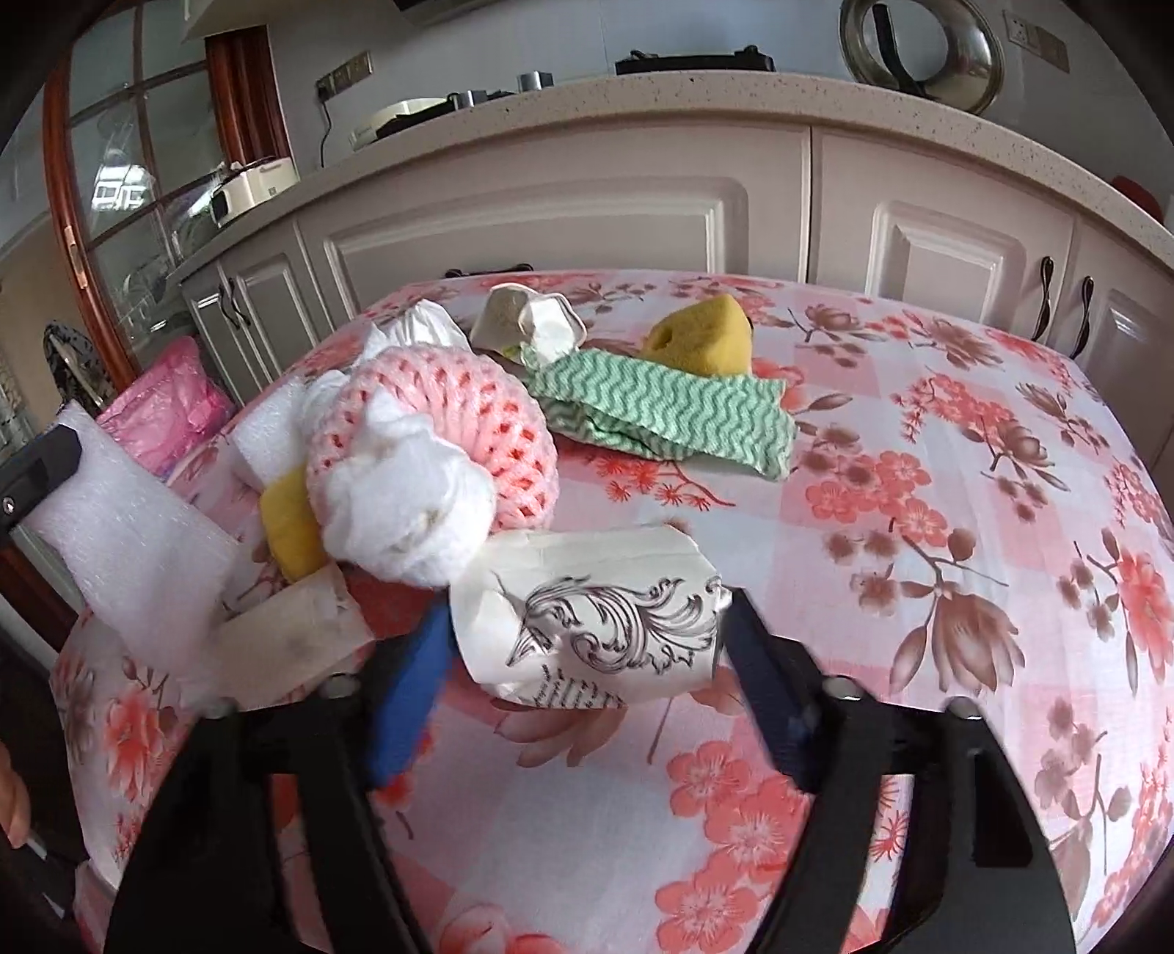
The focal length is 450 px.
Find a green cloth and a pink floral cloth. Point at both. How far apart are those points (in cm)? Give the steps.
Green cloth: pixel (646, 409), depth ≈ 18.9 cm
Pink floral cloth: pixel (968, 528), depth ≈ 15.1 cm
Difference in the image plane ≈ 15.5 cm
Depth difference = 18.9 - 15.1 = 3.8 cm
Distance = √(difference in the image plane² + depth difference²) = √(15.5² + 3.8²) = 16.0 cm
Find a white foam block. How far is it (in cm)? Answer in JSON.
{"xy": [266, 439], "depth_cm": 19.4}
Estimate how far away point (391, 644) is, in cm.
8.8
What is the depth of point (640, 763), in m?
0.116
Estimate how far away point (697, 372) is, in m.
0.193
